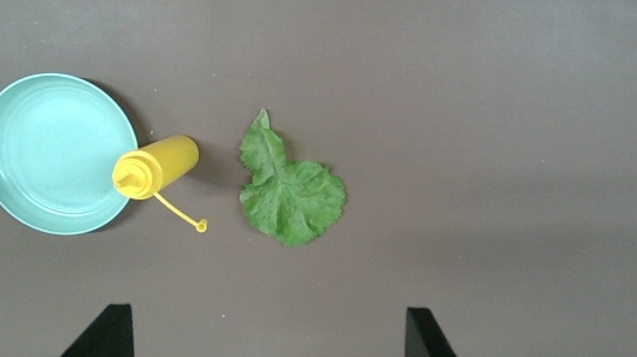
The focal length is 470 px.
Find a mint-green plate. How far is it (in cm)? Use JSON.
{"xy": [53, 135], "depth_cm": 57.5}
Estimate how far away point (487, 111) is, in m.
0.56
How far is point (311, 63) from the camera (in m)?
0.55
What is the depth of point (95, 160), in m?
0.58
